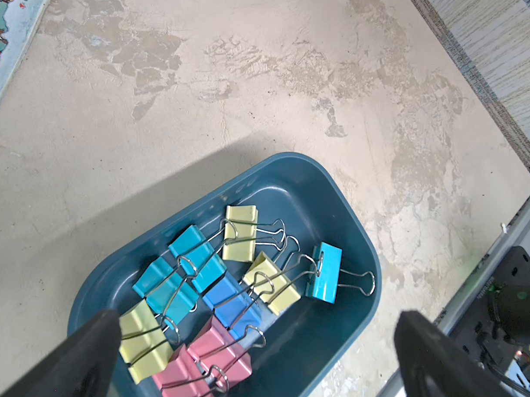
In the gripper frame, the pink clip near x=210, y=351's up/down displacement from the approach line is 0.161 m down.
The TCP must translate sideways to align with the pink clip near x=210, y=351, by 0.044 m left.
Seen from the wrist camera, the dark teal storage box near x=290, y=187 is offset from the fingertips by 0.033 m right.
In the gripper's forward direction, the gap from the tips to the blue clip near x=189, y=245 measures 0.142 m.
Only counting the approach direction, the pink clip near x=210, y=351 is forward of the fingertip plane by 0.089 m.
From where the picture was taken, the dark teal storage box is about 0.330 m away.
The lateral correction needed for the blue clip near x=189, y=245 is to the left.
